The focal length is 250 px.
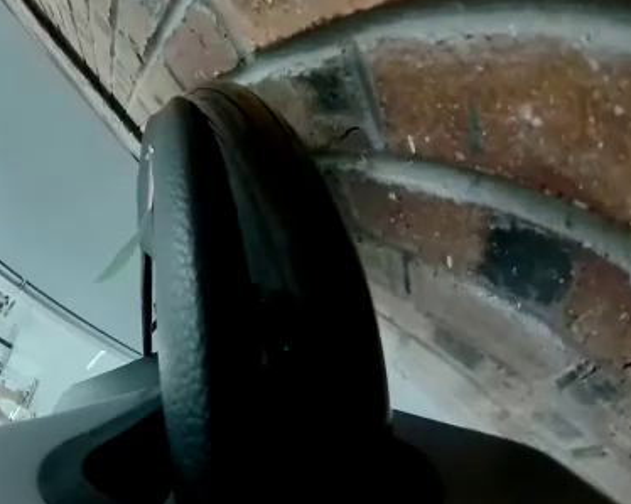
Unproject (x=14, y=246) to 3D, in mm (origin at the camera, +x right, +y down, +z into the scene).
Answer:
(-765, -25, 368)

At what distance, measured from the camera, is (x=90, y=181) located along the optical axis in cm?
47.6

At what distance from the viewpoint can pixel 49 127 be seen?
36.0cm

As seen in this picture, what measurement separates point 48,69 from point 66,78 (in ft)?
0.17

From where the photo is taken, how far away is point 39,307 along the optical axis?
0.45 metres

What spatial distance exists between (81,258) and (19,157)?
1.069 ft

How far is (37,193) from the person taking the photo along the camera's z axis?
38.5cm

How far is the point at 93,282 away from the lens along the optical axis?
559mm

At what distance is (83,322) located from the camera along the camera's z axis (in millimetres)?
569

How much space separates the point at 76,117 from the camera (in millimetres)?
401

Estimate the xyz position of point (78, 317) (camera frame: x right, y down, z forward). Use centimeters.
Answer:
(-72.0, 20.7, 55.2)

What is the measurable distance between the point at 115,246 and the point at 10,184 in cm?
33.7

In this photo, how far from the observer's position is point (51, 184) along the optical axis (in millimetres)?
405

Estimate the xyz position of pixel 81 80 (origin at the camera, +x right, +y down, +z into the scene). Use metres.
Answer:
(-0.541, -0.454, 0.393)

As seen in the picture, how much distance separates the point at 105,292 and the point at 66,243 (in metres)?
0.20

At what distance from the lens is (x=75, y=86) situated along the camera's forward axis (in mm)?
376

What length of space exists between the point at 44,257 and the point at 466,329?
0.85m
